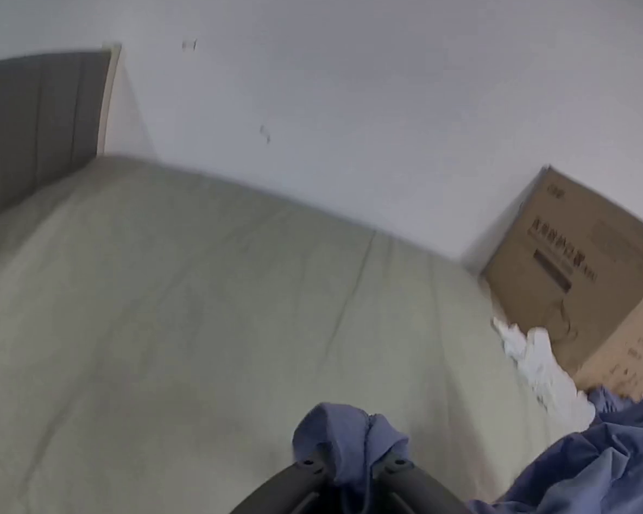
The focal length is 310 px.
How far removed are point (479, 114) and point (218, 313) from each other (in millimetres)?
954

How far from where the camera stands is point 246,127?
92.4 centimetres

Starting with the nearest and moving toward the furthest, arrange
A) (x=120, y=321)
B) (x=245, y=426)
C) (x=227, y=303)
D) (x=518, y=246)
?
(x=245, y=426)
(x=120, y=321)
(x=227, y=303)
(x=518, y=246)

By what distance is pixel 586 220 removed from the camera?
0.681 m

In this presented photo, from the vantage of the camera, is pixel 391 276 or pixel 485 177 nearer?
pixel 391 276

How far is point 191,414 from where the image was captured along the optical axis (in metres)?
0.308

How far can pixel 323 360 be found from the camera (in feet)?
1.476

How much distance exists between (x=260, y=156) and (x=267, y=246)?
1.383 ft

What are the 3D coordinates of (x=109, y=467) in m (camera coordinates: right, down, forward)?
(-0.227, 0.198, 0.217)

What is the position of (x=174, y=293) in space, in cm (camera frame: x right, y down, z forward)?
(-24.0, 5.1, 46.7)

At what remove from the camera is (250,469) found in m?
0.274

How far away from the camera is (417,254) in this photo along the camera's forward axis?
99.1 cm

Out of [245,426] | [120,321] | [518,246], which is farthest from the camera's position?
[518,246]

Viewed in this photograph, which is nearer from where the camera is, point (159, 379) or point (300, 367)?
point (159, 379)

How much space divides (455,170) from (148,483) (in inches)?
43.26

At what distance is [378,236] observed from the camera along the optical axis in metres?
0.991

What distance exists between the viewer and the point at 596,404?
48.1 centimetres

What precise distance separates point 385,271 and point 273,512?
752 millimetres

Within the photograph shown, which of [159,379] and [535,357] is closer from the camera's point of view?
[159,379]

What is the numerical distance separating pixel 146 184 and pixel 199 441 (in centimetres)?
73.7

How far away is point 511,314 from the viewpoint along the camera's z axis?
0.878 metres

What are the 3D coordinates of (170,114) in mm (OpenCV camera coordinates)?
(-499, -486, 895)

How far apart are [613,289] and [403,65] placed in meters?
0.852
